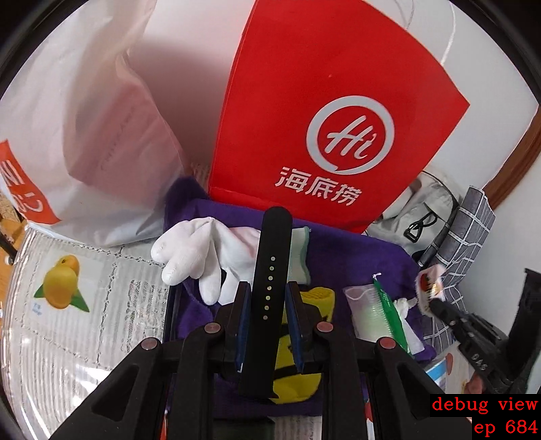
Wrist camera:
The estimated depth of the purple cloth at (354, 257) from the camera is 28 cm.
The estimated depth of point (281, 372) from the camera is 15 cm.
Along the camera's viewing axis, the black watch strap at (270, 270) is 13 cm out.
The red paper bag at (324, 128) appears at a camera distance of 15 cm.
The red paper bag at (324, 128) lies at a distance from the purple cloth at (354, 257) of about 19 cm.
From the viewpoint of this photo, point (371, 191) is 22 cm away.
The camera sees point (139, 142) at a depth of 12 cm.
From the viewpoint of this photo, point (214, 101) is 22 cm away.
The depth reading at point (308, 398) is 15 cm.
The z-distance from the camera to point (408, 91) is 11 cm.
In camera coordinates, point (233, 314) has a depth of 9 cm.
